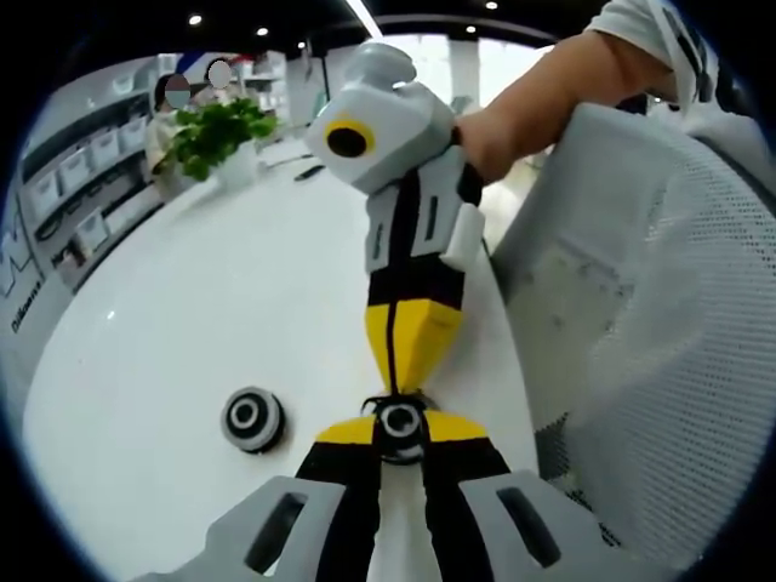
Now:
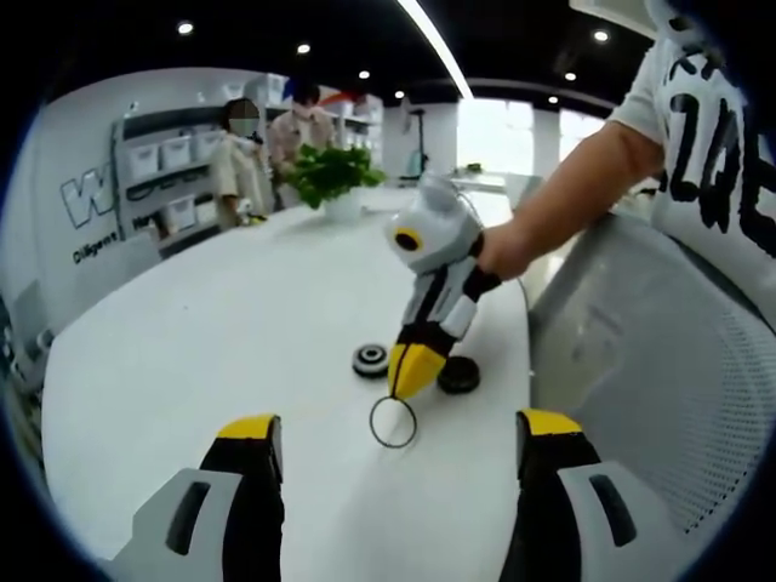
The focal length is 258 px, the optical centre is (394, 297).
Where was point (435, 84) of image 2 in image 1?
[340, 28]
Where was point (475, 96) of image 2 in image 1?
[385, 34]
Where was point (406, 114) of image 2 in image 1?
[308, 60]
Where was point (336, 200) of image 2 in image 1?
[225, 163]
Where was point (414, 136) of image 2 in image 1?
[318, 81]
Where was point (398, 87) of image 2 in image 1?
[300, 38]
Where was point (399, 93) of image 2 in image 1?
[301, 44]
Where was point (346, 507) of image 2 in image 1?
out of view
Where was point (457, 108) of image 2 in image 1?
[365, 48]
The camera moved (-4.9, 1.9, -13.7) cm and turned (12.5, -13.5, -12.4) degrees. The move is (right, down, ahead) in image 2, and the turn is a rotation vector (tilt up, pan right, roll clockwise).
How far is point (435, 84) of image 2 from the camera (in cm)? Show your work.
Same point in image 1: (340, 28)
Lens distortion: too large to triangulate
Estimated depth ~ 364.7 cm
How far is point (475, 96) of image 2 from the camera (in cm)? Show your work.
Same point in image 1: (385, 34)
Lens distortion: too large to triangulate
Estimated depth ~ 367.3 cm
